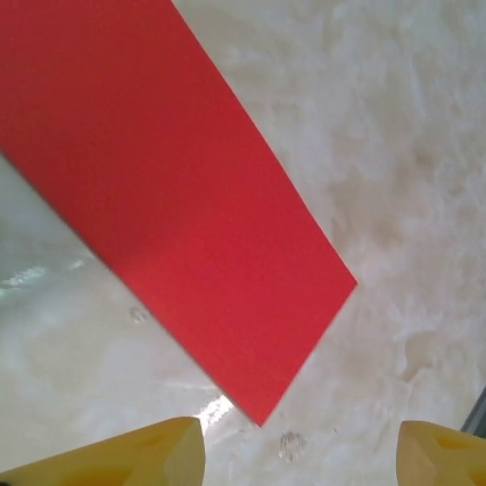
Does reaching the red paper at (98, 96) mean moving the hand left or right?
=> The answer is left.
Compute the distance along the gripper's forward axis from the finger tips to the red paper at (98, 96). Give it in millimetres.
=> Approximately 107 mm.
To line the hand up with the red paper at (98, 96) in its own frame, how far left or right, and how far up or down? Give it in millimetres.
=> Go 75 mm left and 60 mm up.
